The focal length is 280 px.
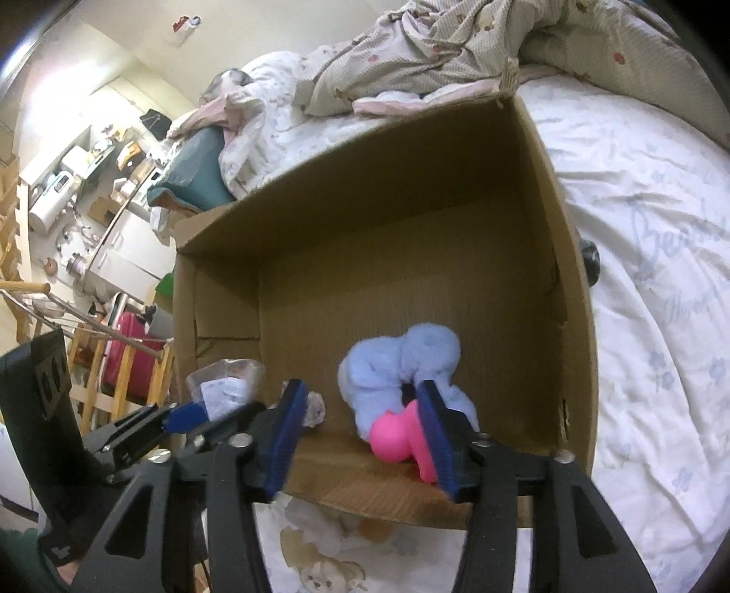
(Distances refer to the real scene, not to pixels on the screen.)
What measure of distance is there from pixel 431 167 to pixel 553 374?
5.62 inches

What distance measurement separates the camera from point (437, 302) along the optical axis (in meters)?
0.199

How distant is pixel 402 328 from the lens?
212 millimetres

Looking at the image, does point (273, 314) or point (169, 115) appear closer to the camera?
point (273, 314)

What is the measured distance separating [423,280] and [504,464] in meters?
0.160

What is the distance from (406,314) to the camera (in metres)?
0.211

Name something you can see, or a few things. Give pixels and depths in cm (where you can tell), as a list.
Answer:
- bed (639, 228)
- pink rubber duck (404, 440): 13.9 cm

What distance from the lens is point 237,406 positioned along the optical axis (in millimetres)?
140

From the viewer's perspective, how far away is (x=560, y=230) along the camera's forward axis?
0.083 metres

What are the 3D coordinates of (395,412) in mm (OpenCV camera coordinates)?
(20, 59, 165)

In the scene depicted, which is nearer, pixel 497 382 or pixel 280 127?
pixel 497 382

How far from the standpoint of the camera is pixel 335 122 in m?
0.571

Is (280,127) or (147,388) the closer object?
(280,127)

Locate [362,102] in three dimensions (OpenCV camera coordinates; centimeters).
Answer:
(0.0, -44.4, 46.0)

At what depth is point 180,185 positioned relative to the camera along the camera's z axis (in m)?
0.428

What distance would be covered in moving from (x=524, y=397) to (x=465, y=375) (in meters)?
0.046

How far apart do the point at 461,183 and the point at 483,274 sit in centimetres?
6.5

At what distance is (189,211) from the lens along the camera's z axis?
470mm
